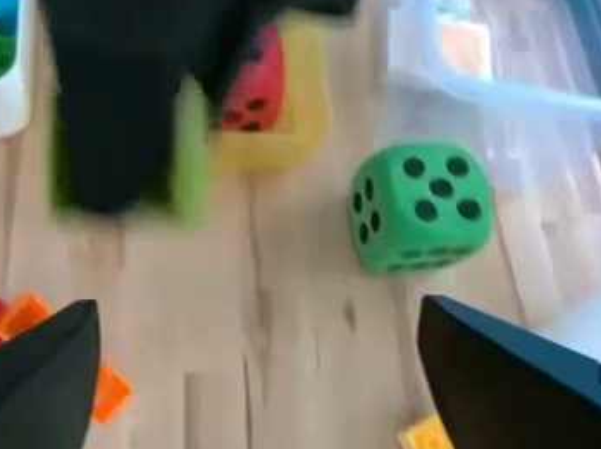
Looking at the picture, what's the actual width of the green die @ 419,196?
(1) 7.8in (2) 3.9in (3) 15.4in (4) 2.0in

(2)

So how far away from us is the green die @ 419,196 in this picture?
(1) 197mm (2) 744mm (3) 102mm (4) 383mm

(4)

